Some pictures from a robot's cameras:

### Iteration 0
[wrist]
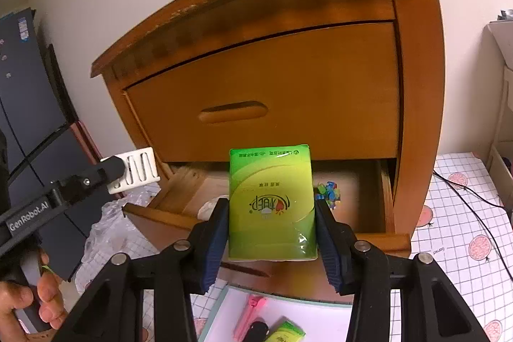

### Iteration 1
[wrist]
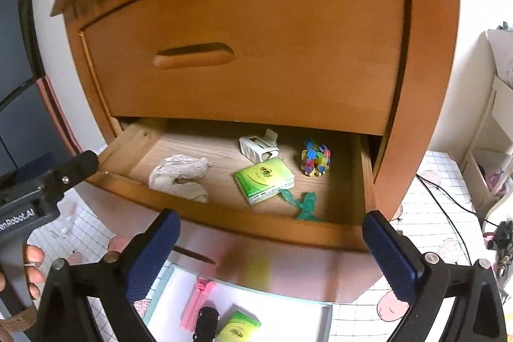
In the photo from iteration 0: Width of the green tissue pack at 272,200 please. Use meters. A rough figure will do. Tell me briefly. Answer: Something like 0.04 metres.
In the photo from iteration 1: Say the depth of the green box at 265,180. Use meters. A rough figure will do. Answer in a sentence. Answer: Its depth is about 0.26 metres.
